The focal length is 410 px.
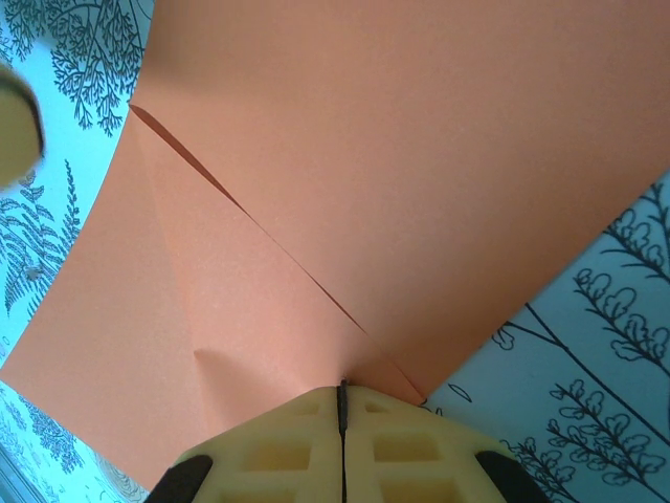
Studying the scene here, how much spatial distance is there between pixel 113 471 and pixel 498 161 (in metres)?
0.204

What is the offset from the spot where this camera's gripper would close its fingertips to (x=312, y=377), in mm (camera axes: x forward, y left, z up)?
(3, 7, 6)

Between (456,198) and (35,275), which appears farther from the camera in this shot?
(35,275)

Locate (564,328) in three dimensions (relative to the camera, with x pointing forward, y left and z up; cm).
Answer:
(6.5, -3.6, -1.2)

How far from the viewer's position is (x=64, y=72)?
0.114 m

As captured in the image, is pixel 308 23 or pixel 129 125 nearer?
pixel 308 23

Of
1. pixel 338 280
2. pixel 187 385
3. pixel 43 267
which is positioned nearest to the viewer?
pixel 338 280

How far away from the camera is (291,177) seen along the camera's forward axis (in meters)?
0.084

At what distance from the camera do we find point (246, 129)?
86 mm

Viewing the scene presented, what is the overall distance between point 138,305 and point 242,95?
0.255ft

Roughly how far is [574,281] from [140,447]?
163mm

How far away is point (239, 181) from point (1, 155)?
0.042 metres

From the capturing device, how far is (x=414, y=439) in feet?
0.232

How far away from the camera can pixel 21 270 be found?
0.168m

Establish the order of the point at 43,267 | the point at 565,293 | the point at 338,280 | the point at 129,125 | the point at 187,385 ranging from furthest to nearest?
the point at 43,267 > the point at 187,385 > the point at 129,125 > the point at 338,280 > the point at 565,293

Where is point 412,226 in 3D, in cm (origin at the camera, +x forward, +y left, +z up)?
(7.3, -1.3, 0.4)

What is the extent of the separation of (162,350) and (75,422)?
0.093 m

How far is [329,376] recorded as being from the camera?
0.094 metres

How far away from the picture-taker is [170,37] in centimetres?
9.0

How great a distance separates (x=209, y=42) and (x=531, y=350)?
86mm

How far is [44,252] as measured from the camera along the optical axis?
152 millimetres

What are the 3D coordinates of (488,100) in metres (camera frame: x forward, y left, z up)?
(0.061, -0.023, 0.023)

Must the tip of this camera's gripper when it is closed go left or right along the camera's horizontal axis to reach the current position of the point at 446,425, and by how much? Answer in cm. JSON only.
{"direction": "right", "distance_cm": 1.8}

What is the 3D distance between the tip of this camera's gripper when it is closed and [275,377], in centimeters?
2.0

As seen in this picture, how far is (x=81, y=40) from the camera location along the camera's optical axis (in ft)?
0.348

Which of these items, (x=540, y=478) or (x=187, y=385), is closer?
(x=540, y=478)

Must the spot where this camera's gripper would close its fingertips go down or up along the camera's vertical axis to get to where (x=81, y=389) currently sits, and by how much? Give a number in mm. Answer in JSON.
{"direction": "down", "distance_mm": 21}
